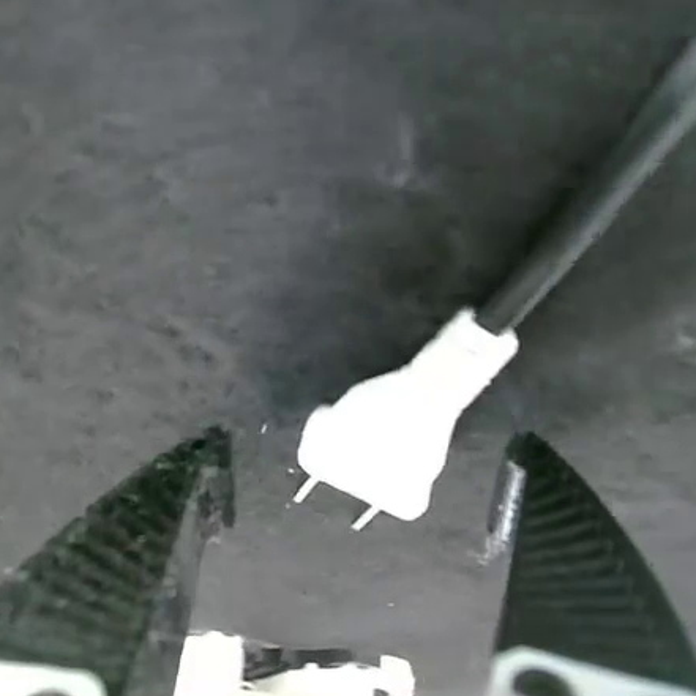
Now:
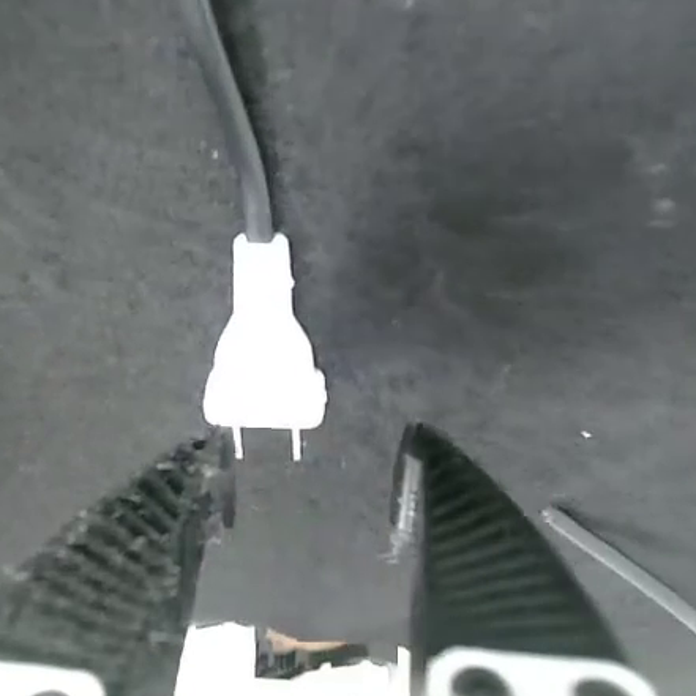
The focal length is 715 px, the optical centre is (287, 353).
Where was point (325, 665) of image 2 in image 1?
[310, 665]
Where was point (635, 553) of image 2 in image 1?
hidden
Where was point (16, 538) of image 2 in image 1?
out of view
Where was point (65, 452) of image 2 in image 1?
[41, 498]
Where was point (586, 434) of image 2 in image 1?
hidden
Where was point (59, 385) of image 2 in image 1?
[30, 447]
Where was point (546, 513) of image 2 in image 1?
hidden
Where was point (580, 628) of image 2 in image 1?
on the gripper
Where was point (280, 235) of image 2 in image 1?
moved
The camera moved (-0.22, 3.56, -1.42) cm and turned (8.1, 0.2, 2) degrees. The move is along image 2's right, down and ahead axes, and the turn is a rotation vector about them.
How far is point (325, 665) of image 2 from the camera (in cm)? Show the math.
Match in image 1: (310, 665)
Lens distortion: small
With the camera's turn undone = (310, 665) rotated by (-8.1, -0.2, -2) degrees = (323, 793)
Disparity in y = 793 − 665 = 128 px
Pixels from centre = 793 − 353 = 440 px
Depth = (focal length × move down − pixels from centre × move ahead) ÷ disparity = (715 × 3.56 − 440 × (-1.42)) ÷ 128 = (2545.4 − (-624.8)) ÷ 128 = 3170.2 ÷ 128 = 24.8 cm
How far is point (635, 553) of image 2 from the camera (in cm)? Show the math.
Match in image 1: hidden, so can't triangulate
Estimated depth ≈ 19.6 cm
